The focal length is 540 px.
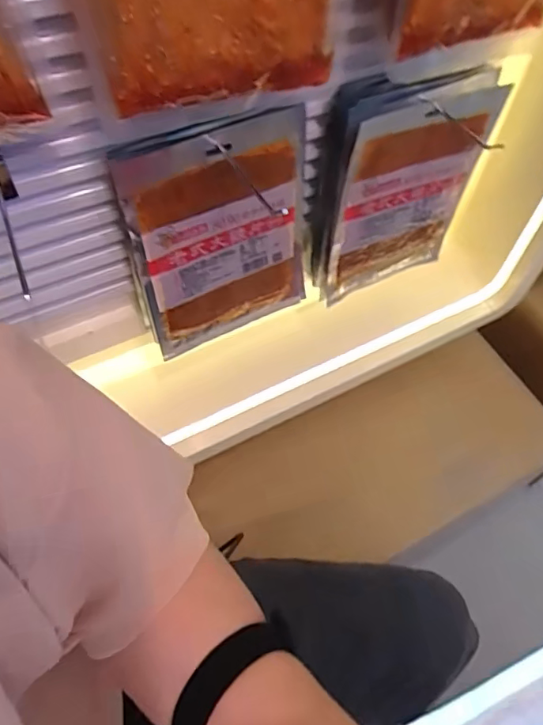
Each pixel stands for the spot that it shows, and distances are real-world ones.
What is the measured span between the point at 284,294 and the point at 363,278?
10.4 cm

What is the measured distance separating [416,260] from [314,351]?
0.182 meters

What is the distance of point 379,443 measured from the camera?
0.707 m

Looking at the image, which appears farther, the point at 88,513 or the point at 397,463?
the point at 397,463

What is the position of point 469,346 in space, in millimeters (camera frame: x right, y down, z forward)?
(280, -23, 753)

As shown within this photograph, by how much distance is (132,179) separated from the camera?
414 mm

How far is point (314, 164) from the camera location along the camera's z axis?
0.538 metres

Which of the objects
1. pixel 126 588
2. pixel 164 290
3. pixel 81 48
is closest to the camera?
pixel 126 588

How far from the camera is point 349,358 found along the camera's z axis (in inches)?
27.19

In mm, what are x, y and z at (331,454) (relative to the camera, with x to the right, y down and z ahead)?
(78, 117, 699)

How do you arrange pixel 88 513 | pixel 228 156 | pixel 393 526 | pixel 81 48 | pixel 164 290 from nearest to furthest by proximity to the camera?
pixel 88 513 → pixel 81 48 → pixel 228 156 → pixel 164 290 → pixel 393 526

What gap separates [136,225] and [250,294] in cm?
17.2

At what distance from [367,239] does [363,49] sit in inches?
7.70

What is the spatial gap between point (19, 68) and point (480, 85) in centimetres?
40.7

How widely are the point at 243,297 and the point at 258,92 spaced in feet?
0.829

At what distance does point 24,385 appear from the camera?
8.22 inches

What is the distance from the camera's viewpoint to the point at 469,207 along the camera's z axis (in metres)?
0.712

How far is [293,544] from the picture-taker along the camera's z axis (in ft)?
2.212

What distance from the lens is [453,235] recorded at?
0.745 m

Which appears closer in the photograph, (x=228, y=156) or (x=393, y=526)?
(x=228, y=156)

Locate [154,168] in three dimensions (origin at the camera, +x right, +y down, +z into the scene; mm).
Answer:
(-92, -153, 417)

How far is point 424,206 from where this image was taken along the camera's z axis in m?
0.585
